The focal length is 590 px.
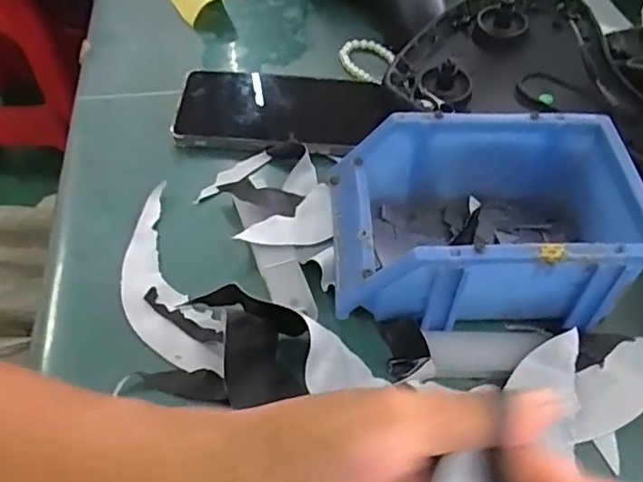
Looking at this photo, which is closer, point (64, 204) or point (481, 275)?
point (481, 275)

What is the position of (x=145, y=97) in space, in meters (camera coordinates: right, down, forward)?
(-0.146, -0.119, 0.499)

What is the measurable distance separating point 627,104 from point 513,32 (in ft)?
0.356

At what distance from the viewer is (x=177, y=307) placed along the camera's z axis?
36.6cm

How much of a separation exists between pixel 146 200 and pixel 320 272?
0.447 ft

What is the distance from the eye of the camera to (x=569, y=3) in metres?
0.473

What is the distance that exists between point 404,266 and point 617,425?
14.7 centimetres

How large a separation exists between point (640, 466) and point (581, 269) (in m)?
0.107

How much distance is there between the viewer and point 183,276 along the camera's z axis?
38.1 cm

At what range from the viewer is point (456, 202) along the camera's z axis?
0.425 metres

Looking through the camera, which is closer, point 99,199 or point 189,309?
point 189,309

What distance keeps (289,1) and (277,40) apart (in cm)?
7.6

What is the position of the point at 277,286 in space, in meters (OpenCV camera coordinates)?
(-0.027, 0.028, 0.375)

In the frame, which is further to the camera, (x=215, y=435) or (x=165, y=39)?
(x=165, y=39)

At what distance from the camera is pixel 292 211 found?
0.406 meters

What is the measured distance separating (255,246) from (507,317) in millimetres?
165

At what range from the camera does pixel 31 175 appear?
1591mm

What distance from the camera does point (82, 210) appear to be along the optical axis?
422mm

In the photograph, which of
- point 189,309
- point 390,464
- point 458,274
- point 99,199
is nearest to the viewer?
point 390,464

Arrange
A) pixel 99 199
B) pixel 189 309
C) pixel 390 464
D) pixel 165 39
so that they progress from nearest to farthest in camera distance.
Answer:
pixel 390 464 < pixel 189 309 < pixel 99 199 < pixel 165 39

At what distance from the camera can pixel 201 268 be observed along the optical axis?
1.265 feet

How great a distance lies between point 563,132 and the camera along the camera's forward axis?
1.253 feet

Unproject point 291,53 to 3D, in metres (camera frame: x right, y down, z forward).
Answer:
(-0.029, -0.182, 0.577)
